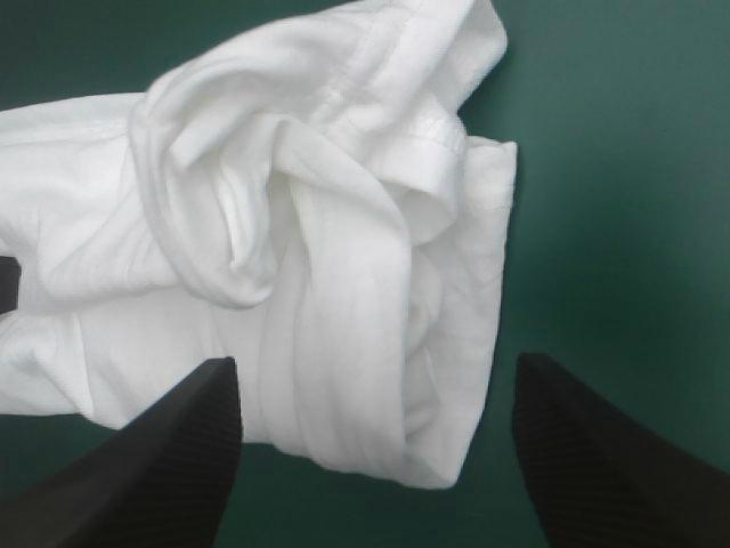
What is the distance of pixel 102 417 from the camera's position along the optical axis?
22.7 centimetres

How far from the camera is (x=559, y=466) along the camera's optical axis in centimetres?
9.7

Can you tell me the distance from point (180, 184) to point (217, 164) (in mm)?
10

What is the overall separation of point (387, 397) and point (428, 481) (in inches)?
2.14

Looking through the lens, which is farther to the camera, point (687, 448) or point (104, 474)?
point (687, 448)

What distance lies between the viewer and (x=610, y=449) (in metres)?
0.081

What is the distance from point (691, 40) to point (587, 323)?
85 mm

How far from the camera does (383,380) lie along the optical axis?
0.148 metres

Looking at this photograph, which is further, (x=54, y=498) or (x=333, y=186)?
(x=333, y=186)

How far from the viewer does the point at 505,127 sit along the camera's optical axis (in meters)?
0.178

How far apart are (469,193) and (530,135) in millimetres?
26

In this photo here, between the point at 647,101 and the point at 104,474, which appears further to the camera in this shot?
the point at 647,101

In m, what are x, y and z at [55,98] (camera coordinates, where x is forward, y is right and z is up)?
(0.253, -0.137, 0.066)

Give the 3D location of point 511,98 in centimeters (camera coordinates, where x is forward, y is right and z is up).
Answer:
(17.7, 4.6, 4.7)

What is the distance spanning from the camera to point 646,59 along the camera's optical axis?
0.162 m

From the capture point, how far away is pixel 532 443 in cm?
10.9

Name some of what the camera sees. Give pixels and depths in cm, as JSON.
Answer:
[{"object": "T-shirt", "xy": [321, 252], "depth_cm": 15.3}]

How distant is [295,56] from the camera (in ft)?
0.438
